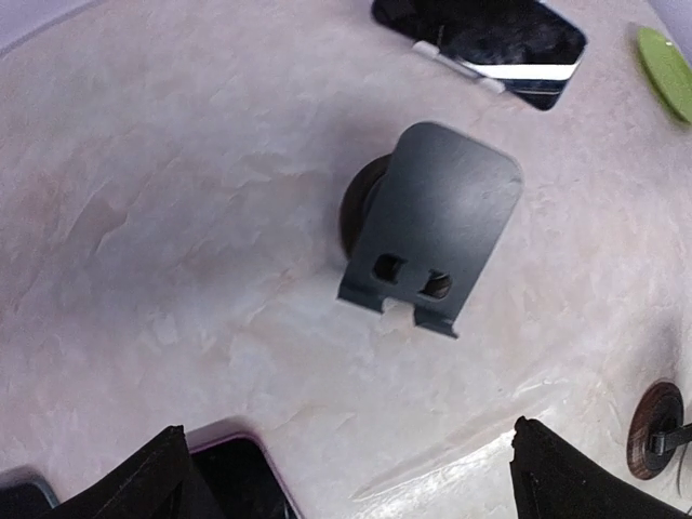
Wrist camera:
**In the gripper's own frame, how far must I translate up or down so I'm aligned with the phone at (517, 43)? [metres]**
It's 0.125 metres up in the gripper's frame.

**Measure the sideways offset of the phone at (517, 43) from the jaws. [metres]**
It's 0.115 metres right.

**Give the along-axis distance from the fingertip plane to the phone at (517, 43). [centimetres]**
Still 19.1 centimetres.

